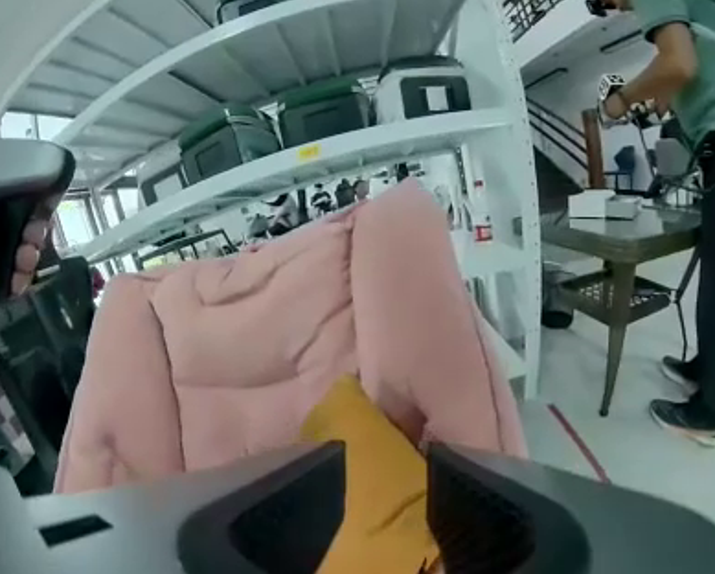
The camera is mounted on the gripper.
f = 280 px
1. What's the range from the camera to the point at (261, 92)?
About 109.0 centimetres
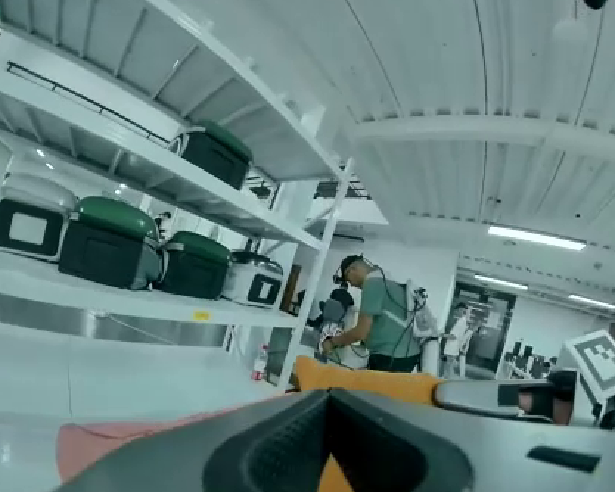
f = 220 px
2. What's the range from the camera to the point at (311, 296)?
About 117.0 centimetres
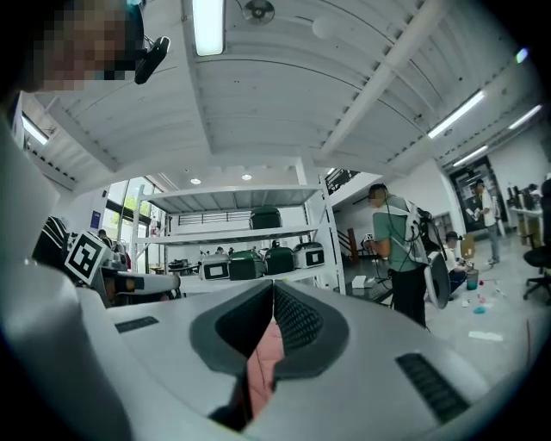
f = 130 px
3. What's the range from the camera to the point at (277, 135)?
About 178.7 centimetres
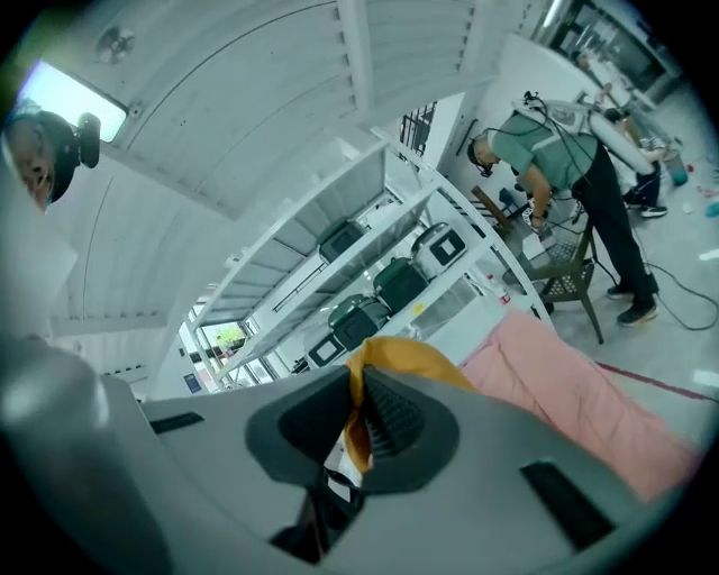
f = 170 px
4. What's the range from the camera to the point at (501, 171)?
About 280.7 centimetres
